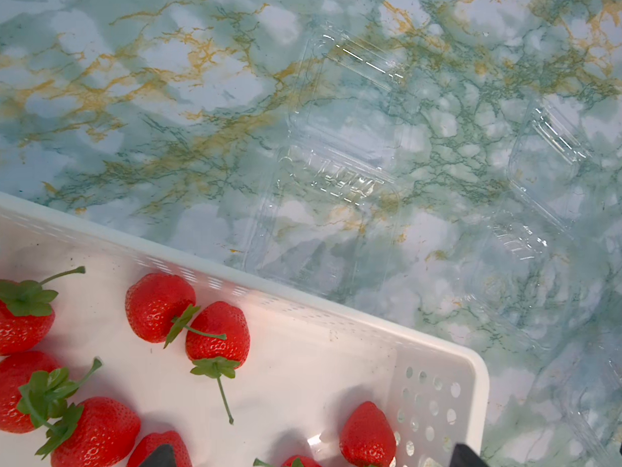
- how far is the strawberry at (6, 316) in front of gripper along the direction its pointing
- 8.7cm
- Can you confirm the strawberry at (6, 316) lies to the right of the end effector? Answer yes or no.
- No
